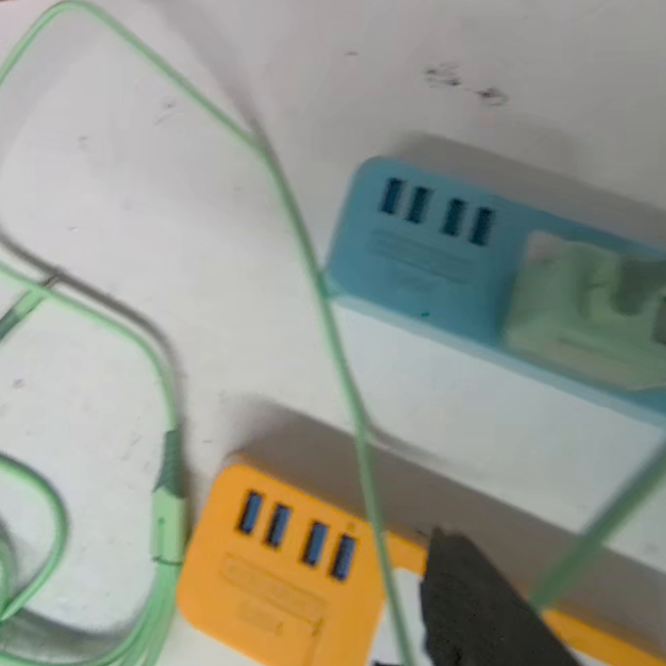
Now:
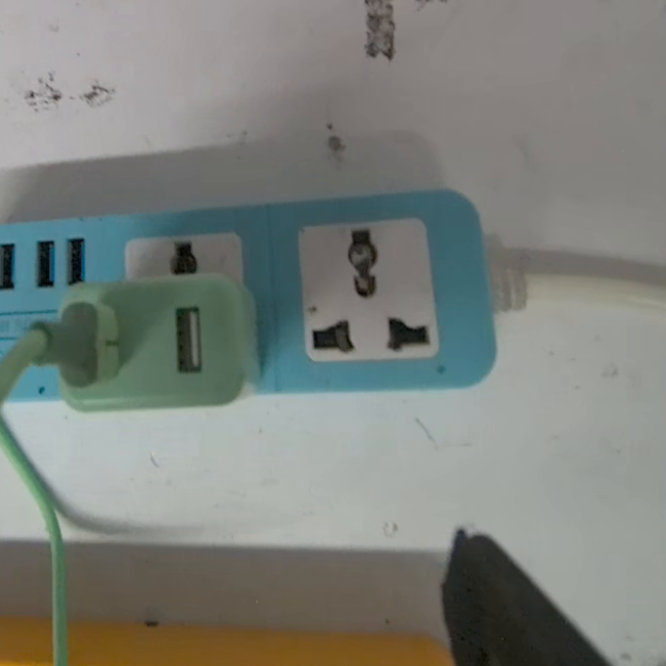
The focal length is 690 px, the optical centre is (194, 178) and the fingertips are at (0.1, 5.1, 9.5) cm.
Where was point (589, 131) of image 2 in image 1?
out of view
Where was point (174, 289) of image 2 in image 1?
[664, 288]
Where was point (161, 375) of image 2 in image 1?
[637, 338]
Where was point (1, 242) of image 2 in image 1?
[419, 185]
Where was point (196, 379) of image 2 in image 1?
out of view
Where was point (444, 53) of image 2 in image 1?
out of view
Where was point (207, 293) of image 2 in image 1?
out of view
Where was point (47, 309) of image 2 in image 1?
[445, 251]
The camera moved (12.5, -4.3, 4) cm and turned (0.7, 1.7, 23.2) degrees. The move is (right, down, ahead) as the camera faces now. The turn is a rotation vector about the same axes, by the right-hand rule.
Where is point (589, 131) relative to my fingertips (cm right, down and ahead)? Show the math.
Match in image 1: out of view, so can't triangulate
Estimated depth ≈ 20.9 cm
Right of the camera = (x - centre x) · depth / focal length = (589 - 194) · 20.9 / 690 = 12.0 cm
Down from the camera = (y - centre y) · depth / focal length = (131 - 178) · 20.9 / 690 = -1.4 cm
From the fingertips = (right, down, depth) - fingertips = (12.0, -1.4, 20.9) - (0.1, 5.1, 9.5) = (11.9, -6.5, 11.4) cm
If I closed now, would that point be between the fingertips? no
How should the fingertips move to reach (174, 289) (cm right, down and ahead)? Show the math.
Match in image 1: (664, 288)
Lens distortion: small
Corrected for the turn = (664, 288) rotated by (-0.7, -1.7, -23.2) degrees = (642, 108)
Shift in x = 642 - 174 = 468 px
Pixels from centre = 642 - 194 = 448 px
Depth = (focal length · move right - pixels from centre · move ahead) / shift = (690 · 12.5 - 448 · 4) / 468 = (8625 - 1792) / 468 = 6833 / 468 = 14.6 cm
Right of the camera ≈ -0.4 cm
Down from the camera ≈ 2.2 cm
From the fingertips = (right, down, depth) - fingertips = (-0.4, 2.2, 14.6) - (0.1, 5.1, 9.5) = (-0.5, -2.9, 5.1) cm
If I closed now, would that point be between the fingertips? no
